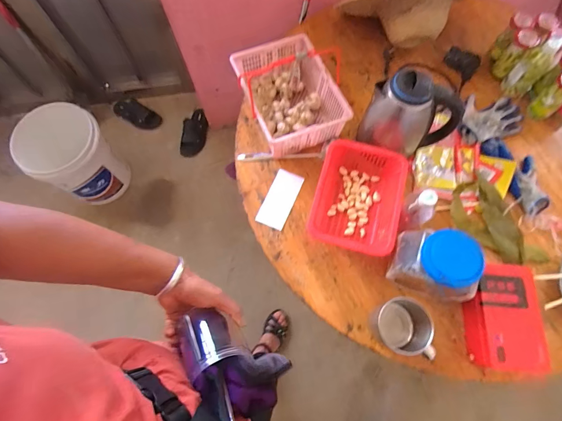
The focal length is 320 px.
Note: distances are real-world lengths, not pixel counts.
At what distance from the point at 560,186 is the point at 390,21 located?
610 mm

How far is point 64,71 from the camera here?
150.0 centimetres

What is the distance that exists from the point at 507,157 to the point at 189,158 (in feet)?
4.156

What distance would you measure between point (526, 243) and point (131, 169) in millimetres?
1586

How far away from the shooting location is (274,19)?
1056 mm

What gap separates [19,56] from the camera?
1.412 m

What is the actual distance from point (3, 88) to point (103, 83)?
1.449 ft

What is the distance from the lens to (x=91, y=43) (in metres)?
1.437

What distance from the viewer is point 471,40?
3.402ft

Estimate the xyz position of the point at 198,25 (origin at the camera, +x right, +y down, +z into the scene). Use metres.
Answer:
(-0.266, -0.598, 1.049)

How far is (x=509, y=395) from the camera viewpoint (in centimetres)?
116.6

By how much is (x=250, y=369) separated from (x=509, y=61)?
1.008 metres

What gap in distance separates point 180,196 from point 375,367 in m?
1.112

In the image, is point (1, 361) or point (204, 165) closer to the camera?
point (1, 361)

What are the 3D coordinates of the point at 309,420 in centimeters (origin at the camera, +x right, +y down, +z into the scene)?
(10.5, 78.9, 121.7)

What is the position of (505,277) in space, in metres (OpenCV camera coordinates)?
(0.457, 0.136, 0.661)

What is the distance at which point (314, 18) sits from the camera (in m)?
0.977

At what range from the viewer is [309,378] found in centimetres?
126.4

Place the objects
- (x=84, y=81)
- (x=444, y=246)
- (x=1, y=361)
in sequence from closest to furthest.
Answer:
(x=1, y=361) < (x=444, y=246) < (x=84, y=81)

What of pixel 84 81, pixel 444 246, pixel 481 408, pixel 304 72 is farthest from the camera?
pixel 84 81

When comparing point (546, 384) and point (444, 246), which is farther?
point (546, 384)

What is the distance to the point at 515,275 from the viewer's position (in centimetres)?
66.2

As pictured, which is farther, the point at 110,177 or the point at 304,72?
the point at 110,177
